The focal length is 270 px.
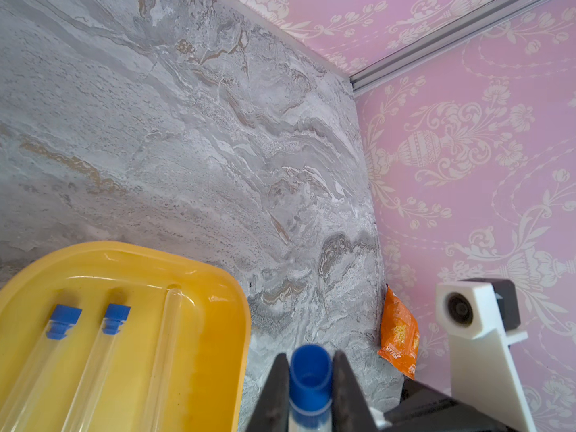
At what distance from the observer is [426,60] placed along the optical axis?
591mm

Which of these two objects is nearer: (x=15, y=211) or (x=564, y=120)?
(x=15, y=211)

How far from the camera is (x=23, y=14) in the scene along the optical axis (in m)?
0.225

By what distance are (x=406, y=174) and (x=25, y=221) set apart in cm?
65.5

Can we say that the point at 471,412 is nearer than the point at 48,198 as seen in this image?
Yes

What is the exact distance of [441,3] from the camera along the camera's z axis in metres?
0.481

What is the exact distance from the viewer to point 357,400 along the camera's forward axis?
0.071 meters

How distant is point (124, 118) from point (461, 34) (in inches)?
25.27

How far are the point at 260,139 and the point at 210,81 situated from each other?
0.092 metres

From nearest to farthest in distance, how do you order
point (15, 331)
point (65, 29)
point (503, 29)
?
point (15, 331) < point (65, 29) < point (503, 29)

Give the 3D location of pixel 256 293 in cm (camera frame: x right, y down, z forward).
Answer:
(-3.8, 8.9, 34.3)

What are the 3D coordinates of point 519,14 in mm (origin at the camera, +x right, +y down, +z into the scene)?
(449, -365, 481)

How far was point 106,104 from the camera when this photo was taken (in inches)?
10.09

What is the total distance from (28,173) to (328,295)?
0.377m

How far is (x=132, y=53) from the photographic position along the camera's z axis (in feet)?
0.916

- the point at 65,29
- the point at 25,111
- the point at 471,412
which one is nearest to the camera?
the point at 471,412

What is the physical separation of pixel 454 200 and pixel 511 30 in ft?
1.080

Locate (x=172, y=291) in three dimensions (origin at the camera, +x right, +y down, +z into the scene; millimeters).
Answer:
(-106, 65, 264)

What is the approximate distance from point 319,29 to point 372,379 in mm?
632

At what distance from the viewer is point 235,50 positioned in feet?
1.249

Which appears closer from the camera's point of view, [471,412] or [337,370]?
[337,370]

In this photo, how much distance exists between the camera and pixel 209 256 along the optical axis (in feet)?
1.003

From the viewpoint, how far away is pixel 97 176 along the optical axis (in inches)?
9.59
